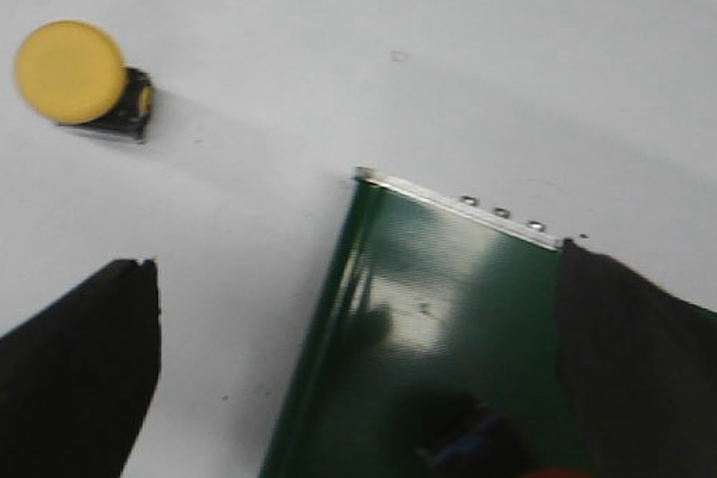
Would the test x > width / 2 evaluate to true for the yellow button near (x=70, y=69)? No.
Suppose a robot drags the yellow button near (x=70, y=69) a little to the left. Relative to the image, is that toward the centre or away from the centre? Away from the centre.
